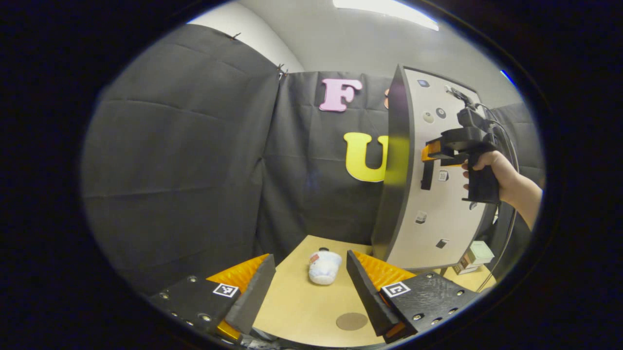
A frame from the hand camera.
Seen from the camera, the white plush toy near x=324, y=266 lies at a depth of 0.492 m.
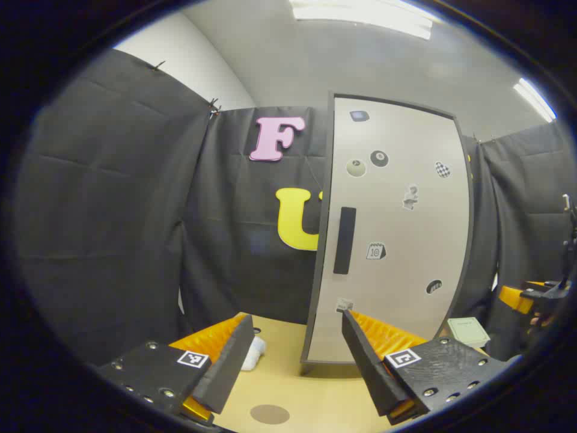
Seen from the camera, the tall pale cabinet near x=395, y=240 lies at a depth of 0.348 m.
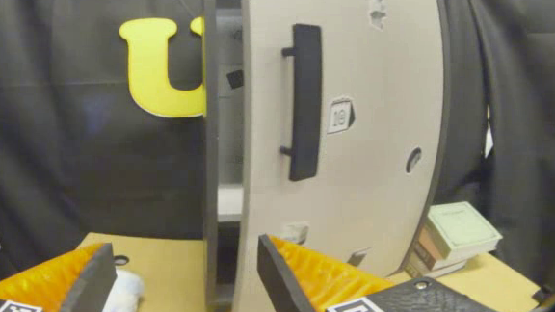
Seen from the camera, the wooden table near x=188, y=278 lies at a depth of 0.744 m.
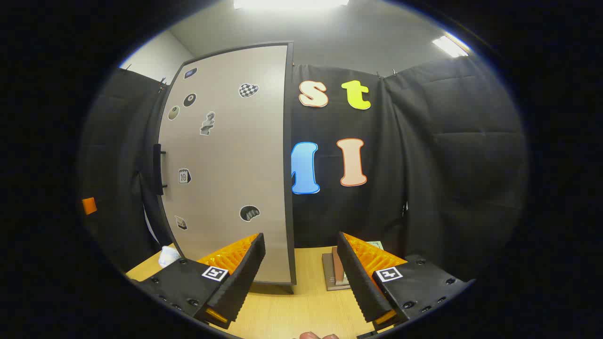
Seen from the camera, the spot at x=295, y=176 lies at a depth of 0.947 m.
